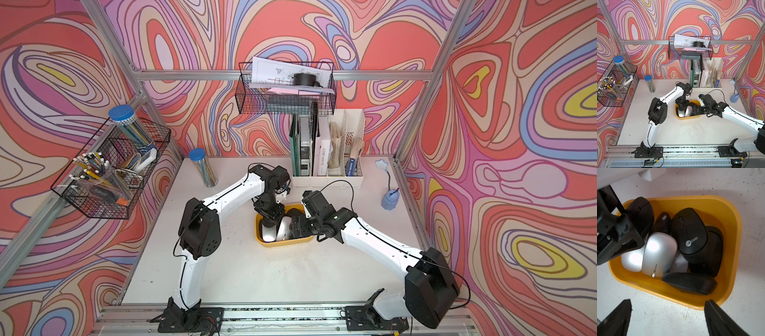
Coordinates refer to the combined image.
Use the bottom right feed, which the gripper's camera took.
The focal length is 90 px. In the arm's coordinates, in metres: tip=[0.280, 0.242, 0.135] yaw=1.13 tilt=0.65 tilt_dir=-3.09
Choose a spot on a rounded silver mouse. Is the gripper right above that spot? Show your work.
Rounded silver mouse: at (658, 254)
Where the gripper would land: (683, 289)
Offset right in the picture: about -0.046 m
Offset up in the picture: about 0.055 m
Picture right, in the arm's axes = (cos(yaw), sin(yaw)) = (cos(1.13), sin(1.13)) = (0.427, 0.904)
Picture up, in the arm's axes = (-sin(yaw), cos(yaw)) = (-0.904, 0.427)
Move = offset right * picture right + offset up * picture up = -0.046 * (0.427, 0.904) + 0.055 * (-0.904, 0.427) = (-0.069, -0.018) m
Target = tip + move = (0.280, 0.242) + (-0.069, -0.018) = (0.211, 0.224) m
Distance to move = sqrt((-0.069)^2 + (-0.018)^2) = 0.071 m
Lined up (within 0.02 m)? 0.071 >= 0.02, so no
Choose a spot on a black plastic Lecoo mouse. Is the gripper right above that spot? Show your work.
Black plastic Lecoo mouse: at (691, 233)
Where the gripper would land: (683, 289)
Offset right in the picture: about 0.014 m
Offset up in the picture: about 0.085 m
Picture right, in the arm's axes = (cos(yaw), sin(yaw)) = (cos(1.13), sin(1.13)) = (0.427, 0.904)
Picture up, in the arm's axes = (-sin(yaw), cos(yaw)) = (-0.904, 0.427)
Move = offset right * picture right + offset up * picture up = 0.014 * (0.427, 0.904) + 0.085 * (-0.904, 0.427) = (-0.071, 0.049) m
Target = tip + move = (0.280, 0.242) + (-0.071, 0.049) = (0.209, 0.291) m
Distance to move = sqrt((-0.071)^2 + 0.049^2) = 0.086 m
Lined up (within 0.02 m)? 0.086 >= 0.02, so no
